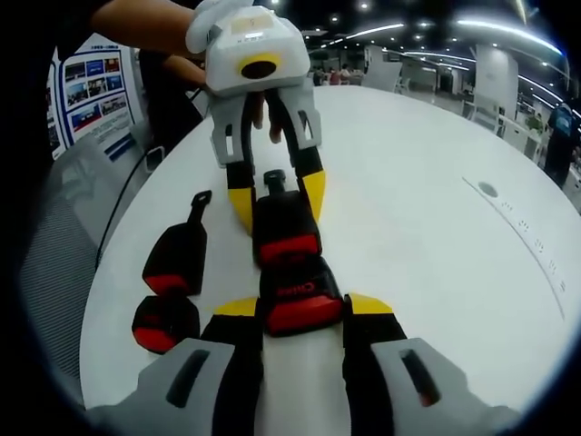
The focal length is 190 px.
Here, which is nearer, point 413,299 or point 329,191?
point 413,299

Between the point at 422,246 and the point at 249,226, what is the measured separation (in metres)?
0.160

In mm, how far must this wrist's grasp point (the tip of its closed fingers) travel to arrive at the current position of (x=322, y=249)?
44

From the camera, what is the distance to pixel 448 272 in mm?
118

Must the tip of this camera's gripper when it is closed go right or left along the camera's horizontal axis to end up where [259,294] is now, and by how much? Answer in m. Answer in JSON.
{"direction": "left", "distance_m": 0.032}

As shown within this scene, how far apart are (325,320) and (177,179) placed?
34.6 cm

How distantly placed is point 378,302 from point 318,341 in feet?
0.152

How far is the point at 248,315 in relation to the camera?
0.273 feet

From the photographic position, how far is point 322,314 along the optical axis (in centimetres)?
10.4

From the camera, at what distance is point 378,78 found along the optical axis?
45.10 inches

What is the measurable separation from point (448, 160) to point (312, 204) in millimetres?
284

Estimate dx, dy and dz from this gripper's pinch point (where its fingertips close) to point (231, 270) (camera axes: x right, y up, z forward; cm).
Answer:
(-5.9, 1.5, 2.6)

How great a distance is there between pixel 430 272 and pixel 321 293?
95 millimetres

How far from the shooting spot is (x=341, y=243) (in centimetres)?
16.0

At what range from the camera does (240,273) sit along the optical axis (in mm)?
149

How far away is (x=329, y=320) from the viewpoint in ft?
0.346

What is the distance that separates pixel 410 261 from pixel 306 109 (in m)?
0.158

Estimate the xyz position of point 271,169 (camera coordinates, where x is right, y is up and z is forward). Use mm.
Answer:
(-36, 66, 275)

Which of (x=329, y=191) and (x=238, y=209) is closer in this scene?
(x=238, y=209)

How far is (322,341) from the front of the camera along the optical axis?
10.2 cm

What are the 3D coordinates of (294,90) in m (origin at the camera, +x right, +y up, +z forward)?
(-0.002, 0.110, 0.144)

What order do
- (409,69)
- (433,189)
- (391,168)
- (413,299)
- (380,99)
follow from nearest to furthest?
(413,299)
(433,189)
(391,168)
(380,99)
(409,69)

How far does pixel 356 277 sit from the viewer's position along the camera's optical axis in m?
0.134

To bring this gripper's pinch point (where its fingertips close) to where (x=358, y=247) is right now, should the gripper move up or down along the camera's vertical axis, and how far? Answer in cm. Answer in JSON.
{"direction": "up", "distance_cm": 3.4}

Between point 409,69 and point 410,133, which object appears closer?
point 410,133

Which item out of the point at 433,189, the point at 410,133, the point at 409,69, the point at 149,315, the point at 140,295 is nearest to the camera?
the point at 149,315

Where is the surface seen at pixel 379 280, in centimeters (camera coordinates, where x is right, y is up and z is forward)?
(6.2, -4.9, 12.9)
